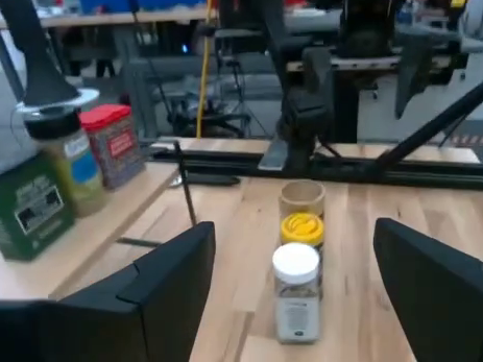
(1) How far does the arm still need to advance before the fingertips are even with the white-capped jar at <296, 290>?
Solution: Still 6.8 inches.
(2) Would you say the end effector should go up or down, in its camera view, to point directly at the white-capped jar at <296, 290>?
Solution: Down, toward the white-capped jar at <296, 290>.
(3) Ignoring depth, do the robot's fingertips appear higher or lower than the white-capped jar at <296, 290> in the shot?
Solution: In the shot, the robot's fingertips appear higher than the white-capped jar at <296, 290>.
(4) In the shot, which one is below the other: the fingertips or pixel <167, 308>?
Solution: Pixel <167, 308> appears below the fingertips in the shot.
